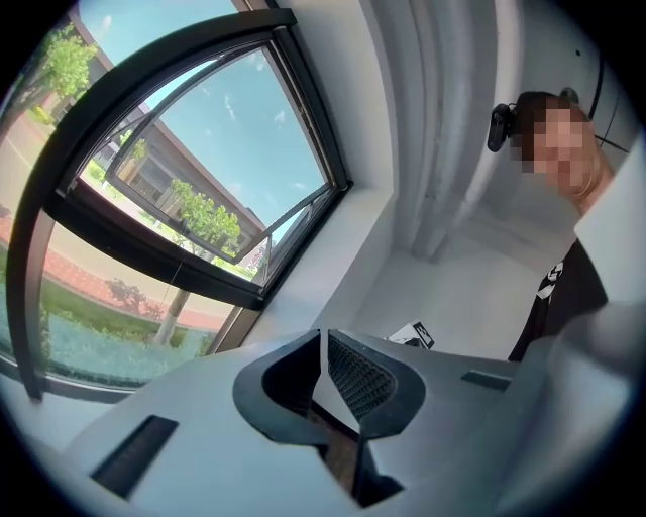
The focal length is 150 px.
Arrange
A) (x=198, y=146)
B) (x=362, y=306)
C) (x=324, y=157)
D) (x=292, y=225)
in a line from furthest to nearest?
(x=362, y=306), (x=292, y=225), (x=324, y=157), (x=198, y=146)

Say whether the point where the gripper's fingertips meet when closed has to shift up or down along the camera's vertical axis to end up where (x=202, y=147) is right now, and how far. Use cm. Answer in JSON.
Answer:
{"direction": "up", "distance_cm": 45.4}

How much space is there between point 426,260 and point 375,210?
3.855 feet

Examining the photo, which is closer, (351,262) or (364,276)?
(351,262)

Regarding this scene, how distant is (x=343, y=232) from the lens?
77.5 cm

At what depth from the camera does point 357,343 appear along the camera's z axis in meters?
0.08

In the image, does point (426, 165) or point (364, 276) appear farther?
point (364, 276)

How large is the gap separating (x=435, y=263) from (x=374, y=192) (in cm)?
122.3

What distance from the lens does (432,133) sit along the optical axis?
0.52m

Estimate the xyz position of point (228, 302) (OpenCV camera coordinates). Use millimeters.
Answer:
(-411, 195, 601)

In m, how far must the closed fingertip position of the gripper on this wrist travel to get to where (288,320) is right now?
0.63

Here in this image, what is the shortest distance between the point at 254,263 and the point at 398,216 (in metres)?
1.18

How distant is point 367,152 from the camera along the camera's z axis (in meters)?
0.64

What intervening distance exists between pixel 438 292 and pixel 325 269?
1.40 m

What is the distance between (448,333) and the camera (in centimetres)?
114.2

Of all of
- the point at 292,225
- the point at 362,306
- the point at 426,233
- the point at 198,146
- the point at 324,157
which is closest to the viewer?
the point at 198,146

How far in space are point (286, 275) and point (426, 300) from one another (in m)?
1.44

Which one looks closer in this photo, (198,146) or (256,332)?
(198,146)

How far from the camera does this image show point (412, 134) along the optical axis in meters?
0.59

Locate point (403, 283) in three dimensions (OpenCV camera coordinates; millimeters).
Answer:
(884, 269, 1530)

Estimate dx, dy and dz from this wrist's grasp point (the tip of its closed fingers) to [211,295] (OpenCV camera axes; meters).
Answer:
(-0.449, 0.095, 0.416)

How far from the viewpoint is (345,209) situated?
0.84 m

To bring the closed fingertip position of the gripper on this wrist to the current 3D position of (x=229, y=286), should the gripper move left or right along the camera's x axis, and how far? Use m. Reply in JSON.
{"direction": "left", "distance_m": 0.390}

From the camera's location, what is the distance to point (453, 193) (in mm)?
715

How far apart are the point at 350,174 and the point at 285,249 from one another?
0.59m

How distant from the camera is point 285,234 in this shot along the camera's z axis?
892mm

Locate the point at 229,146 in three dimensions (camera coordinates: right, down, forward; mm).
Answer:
(-350, -426, 453)
